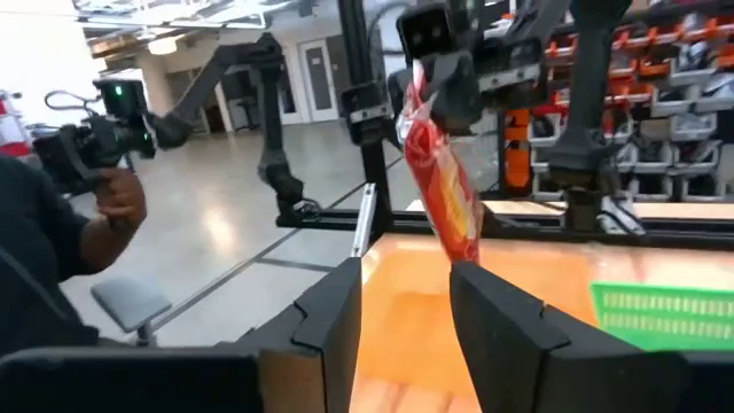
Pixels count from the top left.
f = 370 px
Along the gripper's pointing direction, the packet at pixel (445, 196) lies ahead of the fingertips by 11.2 cm.
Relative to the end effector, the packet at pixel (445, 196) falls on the right.
